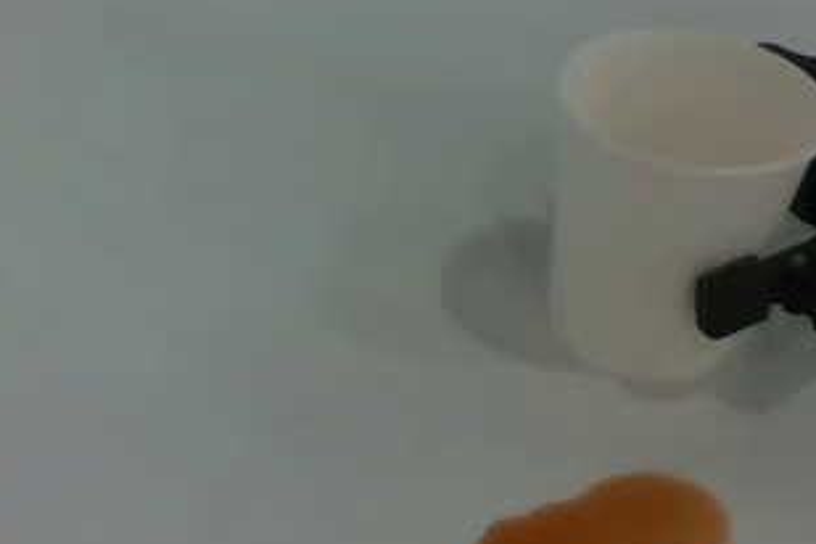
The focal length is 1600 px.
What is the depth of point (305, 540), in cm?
41.3
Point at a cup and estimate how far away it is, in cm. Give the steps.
Location: (680, 204)
Edge pixels: (678, 384), (700, 33)
Apparent size = sqrt((700 - 678)**2 + (384 - 33)**2) = 352 px
Actual size ~ 10.1 cm
Distance from the camera = focal length * actual size / apparent size = 1600 * 10.1 / 352 = 45.9 cm
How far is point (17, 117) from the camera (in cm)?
56.1
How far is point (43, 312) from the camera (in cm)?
47.9
